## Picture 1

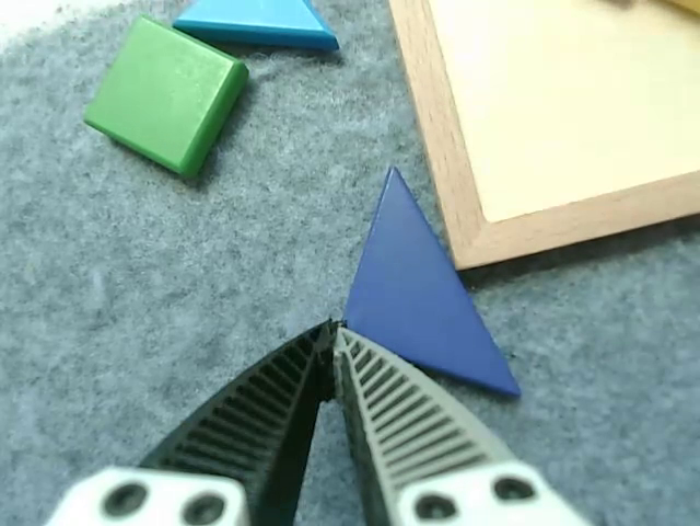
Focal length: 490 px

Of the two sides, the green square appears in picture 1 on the left.
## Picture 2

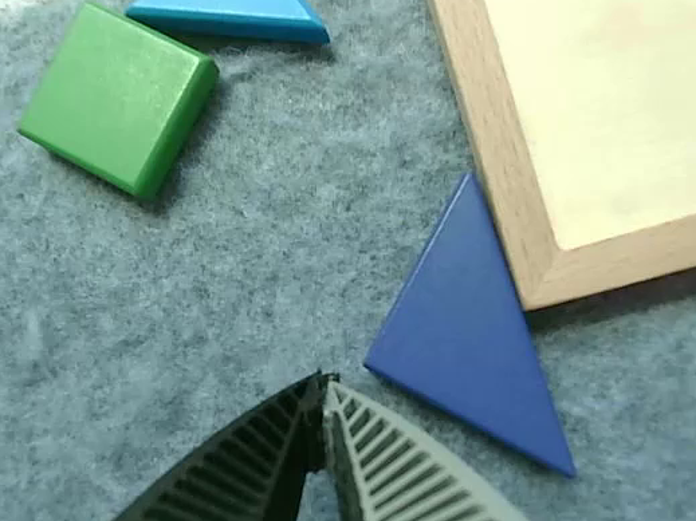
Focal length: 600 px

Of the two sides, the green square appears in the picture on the left.
